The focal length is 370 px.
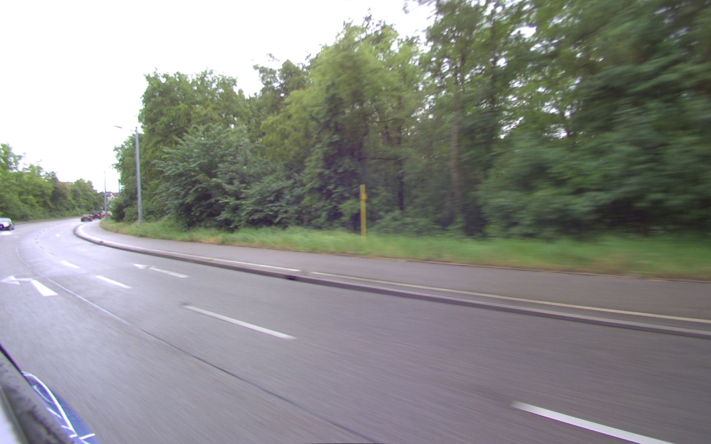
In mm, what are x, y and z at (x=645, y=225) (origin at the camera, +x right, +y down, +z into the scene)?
(7837, 115, 9806)

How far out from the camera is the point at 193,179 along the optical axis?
24.3 meters

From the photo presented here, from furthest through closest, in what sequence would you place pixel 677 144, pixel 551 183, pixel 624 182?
pixel 551 183
pixel 624 182
pixel 677 144

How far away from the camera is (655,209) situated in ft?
34.7

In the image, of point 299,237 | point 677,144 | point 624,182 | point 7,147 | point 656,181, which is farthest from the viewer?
point 7,147

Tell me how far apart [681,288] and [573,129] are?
1152 centimetres

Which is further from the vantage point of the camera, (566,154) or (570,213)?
(566,154)

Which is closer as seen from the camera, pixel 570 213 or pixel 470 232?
pixel 570 213

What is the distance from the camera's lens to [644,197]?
8737 mm

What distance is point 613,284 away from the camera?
702cm

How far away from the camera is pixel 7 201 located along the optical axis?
65214mm

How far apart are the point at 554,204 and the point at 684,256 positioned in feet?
9.84

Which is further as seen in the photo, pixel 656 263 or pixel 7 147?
pixel 7 147

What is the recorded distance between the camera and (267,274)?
10147mm

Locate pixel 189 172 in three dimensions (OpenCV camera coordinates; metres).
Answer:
(-11.55, -3.36, 26.56)

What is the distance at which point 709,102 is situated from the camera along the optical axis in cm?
792

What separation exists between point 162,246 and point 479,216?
54.5 ft

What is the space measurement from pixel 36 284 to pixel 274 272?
6226 millimetres

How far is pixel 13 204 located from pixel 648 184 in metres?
89.1

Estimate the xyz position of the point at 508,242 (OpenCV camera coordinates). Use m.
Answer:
(4.56, 0.60, 10.63)

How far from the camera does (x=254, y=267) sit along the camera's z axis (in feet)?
35.8

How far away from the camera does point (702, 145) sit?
7719 millimetres

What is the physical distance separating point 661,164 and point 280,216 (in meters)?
16.0
